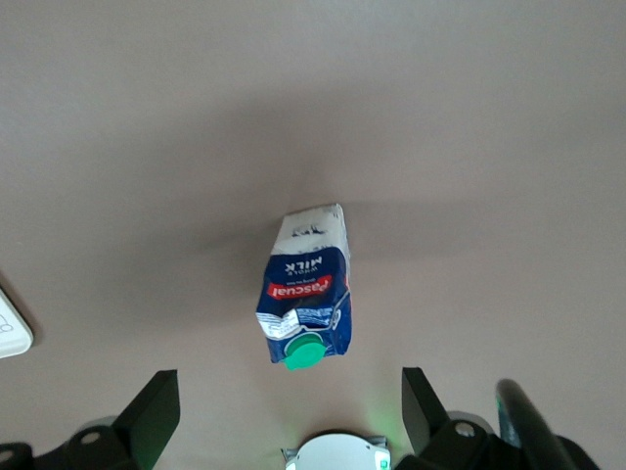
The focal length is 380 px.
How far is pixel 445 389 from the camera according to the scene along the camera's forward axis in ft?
1.981

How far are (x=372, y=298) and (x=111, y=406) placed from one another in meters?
0.478

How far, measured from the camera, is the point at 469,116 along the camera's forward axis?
417 mm

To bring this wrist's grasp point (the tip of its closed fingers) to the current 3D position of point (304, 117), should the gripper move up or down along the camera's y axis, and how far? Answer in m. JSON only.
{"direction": "up", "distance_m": 0.191}

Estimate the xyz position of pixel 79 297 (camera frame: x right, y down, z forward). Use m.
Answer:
(-0.333, 0.086, 0.530)

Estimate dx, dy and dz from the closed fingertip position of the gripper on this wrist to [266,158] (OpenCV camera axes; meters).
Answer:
(-0.046, -0.151, 0.277)

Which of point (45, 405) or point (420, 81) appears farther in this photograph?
point (45, 405)

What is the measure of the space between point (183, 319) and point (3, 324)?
265 mm

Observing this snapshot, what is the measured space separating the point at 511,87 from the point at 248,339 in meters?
0.467

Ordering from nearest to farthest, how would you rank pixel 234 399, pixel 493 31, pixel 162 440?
pixel 162 440
pixel 493 31
pixel 234 399

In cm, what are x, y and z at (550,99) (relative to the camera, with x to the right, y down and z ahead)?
(25.6, -14.9, 40.8)

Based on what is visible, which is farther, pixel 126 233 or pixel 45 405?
pixel 45 405

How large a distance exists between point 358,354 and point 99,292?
38.4 centimetres

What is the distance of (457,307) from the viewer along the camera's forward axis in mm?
531

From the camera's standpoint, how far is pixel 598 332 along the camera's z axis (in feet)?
1.802

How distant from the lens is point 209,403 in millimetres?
624

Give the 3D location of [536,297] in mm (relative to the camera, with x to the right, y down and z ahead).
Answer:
(307, 84, 522)

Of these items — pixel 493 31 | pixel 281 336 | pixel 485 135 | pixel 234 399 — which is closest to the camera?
pixel 281 336

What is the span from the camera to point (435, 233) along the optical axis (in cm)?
48.1

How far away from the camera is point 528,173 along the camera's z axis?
17.51 inches

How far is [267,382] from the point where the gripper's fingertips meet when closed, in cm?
47.3

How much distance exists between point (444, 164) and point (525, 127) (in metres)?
0.095

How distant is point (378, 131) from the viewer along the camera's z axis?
426 mm

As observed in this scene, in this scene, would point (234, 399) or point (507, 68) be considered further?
point (234, 399)

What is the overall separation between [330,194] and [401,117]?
0.120m

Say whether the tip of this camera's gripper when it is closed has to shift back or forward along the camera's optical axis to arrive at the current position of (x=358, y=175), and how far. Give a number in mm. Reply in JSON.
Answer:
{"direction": "forward", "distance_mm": 285}

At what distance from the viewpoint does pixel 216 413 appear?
63.3 centimetres
